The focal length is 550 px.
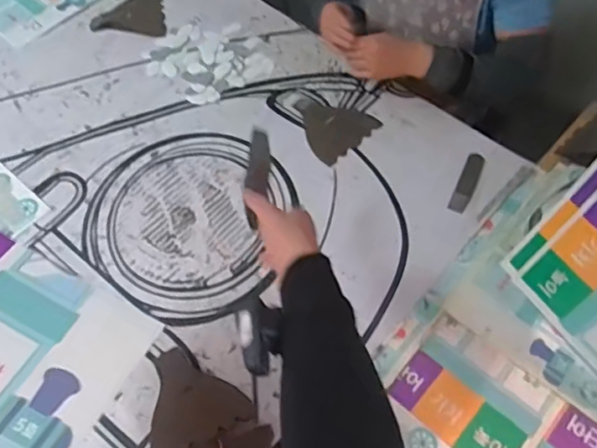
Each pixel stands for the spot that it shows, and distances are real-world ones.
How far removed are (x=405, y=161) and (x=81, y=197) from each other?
61.5 centimetres

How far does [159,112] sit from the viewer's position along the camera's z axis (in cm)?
113.5

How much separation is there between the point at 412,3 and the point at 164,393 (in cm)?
90.3

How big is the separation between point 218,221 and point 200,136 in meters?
0.205

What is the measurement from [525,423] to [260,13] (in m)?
1.032

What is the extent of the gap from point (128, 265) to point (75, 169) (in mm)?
249

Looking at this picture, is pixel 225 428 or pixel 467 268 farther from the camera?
pixel 467 268

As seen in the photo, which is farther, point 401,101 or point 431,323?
point 401,101

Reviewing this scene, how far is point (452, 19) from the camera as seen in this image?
1127 mm

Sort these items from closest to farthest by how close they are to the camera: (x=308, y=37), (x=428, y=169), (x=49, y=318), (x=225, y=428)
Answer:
1. (x=49, y=318)
2. (x=225, y=428)
3. (x=428, y=169)
4. (x=308, y=37)

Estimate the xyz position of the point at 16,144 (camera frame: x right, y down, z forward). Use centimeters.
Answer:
(-55.7, -15.6, 109.0)

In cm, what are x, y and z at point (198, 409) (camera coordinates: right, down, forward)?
(-14.6, 27.0, 80.3)

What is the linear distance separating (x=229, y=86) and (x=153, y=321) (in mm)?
538

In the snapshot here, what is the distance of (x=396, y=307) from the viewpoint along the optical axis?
906 mm

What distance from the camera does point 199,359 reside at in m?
0.855

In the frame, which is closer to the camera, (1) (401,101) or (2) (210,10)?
(1) (401,101)

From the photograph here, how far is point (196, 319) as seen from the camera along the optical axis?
90.3 centimetres

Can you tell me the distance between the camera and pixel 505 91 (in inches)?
51.75

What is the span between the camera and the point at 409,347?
87.4 cm

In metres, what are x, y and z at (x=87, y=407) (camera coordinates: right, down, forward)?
(-0.309, 0.269, 0.810)

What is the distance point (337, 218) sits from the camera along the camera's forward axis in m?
0.996

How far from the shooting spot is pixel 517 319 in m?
0.901

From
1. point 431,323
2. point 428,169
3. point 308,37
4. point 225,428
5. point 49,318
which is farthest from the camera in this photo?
point 308,37
